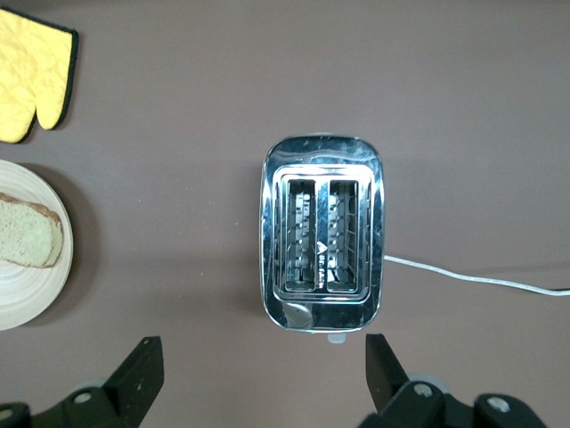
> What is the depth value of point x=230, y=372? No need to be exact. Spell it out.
sixty-two centimetres
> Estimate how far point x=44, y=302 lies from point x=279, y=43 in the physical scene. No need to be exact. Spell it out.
sixty-one centimetres
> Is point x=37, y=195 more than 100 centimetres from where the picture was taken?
nope
